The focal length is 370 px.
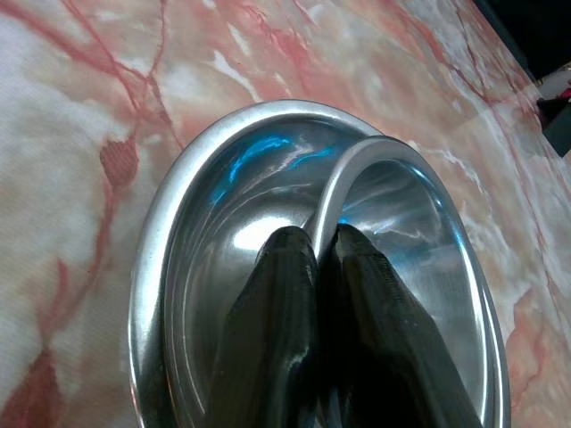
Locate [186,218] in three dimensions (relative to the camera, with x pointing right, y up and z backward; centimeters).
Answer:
(-3.3, -0.2, -11.8)

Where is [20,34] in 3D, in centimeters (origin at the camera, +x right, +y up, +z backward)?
(-10.4, 7.0, -14.1)

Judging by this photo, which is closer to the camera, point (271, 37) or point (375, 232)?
point (375, 232)

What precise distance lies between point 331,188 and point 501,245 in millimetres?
303

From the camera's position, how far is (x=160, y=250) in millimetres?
96

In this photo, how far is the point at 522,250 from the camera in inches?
14.11

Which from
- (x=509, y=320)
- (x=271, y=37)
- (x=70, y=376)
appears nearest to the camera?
(x=70, y=376)

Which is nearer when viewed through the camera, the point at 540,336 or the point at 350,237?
the point at 350,237

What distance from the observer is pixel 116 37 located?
6.57 inches

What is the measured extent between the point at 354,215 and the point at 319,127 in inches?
1.66

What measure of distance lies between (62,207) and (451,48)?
0.522 metres

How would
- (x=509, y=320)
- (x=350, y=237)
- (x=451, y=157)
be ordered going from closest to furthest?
(x=350, y=237), (x=509, y=320), (x=451, y=157)

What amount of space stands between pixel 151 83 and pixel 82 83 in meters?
0.030

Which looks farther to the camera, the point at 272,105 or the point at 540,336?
the point at 540,336

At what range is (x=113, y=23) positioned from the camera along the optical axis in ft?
0.554

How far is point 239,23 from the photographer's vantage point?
0.742ft

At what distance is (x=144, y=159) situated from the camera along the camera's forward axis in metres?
0.151

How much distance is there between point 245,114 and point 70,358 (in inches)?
4.06

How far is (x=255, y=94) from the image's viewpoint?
208mm

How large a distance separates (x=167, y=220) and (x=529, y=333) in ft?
1.064

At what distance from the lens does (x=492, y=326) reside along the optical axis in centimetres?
16.9

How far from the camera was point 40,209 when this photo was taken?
12.1 centimetres

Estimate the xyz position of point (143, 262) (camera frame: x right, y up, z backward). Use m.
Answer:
(-0.039, -0.013, -0.096)
